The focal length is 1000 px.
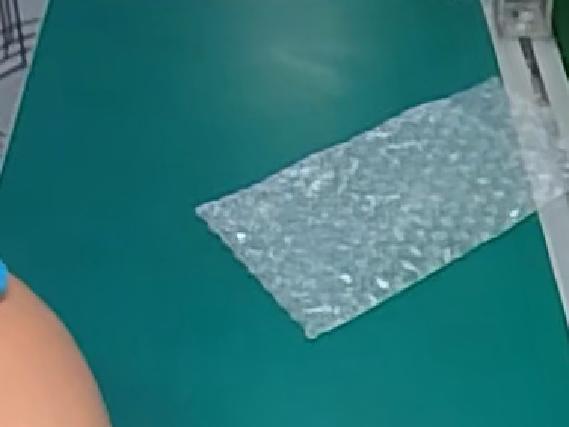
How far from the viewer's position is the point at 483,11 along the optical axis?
687mm

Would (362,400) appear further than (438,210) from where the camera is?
No

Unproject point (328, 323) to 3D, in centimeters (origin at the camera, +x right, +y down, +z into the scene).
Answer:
(2.1, 5.3, 48.4)

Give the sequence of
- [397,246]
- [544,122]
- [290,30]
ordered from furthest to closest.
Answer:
[290,30] → [544,122] → [397,246]

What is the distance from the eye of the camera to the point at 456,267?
515 millimetres

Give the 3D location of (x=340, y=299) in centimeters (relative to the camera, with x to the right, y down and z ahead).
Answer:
(2.7, 4.2, 49.2)

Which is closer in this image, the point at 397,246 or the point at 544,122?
the point at 397,246

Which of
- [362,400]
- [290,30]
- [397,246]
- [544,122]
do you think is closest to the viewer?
[362,400]

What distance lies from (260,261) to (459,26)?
0.271 meters

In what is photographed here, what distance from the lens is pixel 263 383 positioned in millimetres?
466

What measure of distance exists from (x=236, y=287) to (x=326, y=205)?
7.2 cm

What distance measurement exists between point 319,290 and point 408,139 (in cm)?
12.7

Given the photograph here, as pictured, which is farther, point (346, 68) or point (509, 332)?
point (346, 68)

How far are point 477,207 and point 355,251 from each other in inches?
2.99

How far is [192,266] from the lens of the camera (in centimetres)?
50.6

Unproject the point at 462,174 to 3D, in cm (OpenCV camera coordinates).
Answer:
(9.8, -2.2, 56.0)

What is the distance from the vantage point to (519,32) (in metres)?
0.672

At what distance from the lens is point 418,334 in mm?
484

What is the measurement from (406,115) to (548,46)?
0.144 metres

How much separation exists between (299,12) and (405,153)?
0.158m

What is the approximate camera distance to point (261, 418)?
462 millimetres

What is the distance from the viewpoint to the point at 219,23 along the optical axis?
0.668 meters

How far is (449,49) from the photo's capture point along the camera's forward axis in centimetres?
67.7
